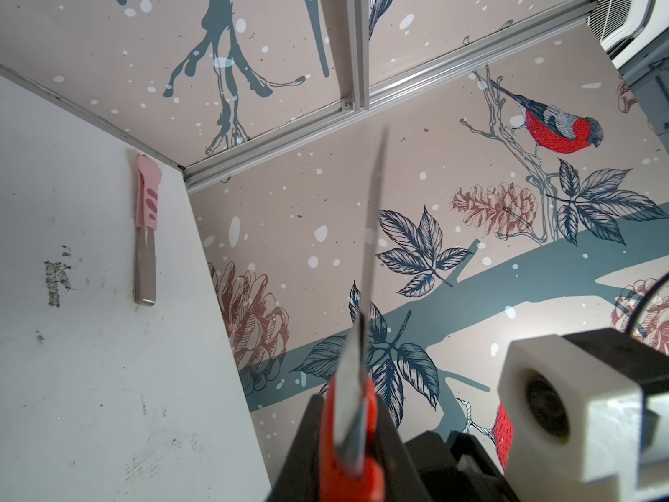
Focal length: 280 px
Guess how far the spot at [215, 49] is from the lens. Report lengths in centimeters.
42.2 cm.
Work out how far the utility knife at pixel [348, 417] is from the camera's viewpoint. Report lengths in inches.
It's 2.7 in away.
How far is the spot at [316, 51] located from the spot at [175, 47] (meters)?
Straight line: 0.217 m.
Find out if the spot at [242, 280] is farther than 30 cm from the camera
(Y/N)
Y
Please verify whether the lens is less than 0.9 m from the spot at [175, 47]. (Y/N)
Y
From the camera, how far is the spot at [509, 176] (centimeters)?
The spot at [509, 176] sits about 57.6 cm away.
